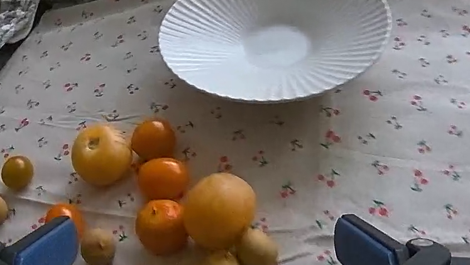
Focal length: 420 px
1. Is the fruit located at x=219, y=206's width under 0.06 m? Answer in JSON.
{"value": true}
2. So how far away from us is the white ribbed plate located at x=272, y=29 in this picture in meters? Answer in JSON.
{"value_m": 0.408}
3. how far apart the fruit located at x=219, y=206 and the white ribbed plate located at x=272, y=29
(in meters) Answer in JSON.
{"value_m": 0.220}
